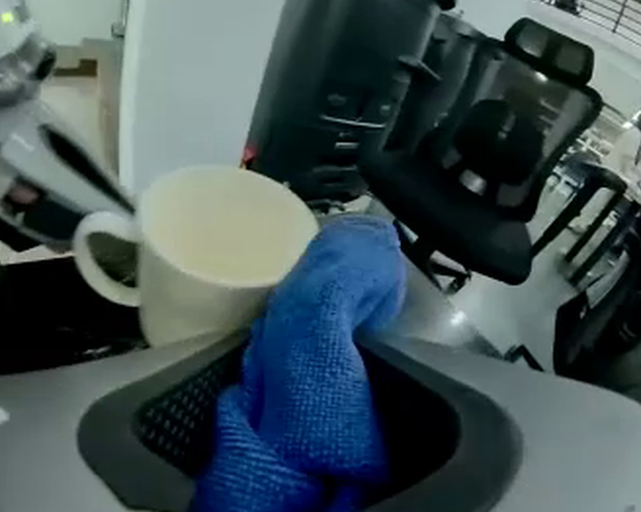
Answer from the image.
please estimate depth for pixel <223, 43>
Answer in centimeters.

Roughly 40.1 centimeters from the viewpoint.

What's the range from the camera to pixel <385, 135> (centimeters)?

It's about 107.9 centimeters away.

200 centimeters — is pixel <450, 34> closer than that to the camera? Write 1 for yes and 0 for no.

1

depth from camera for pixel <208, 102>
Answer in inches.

Estimated at 18.6 inches.

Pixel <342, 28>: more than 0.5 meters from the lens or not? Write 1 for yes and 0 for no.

1

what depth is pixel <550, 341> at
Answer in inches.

That's 50.2 inches.

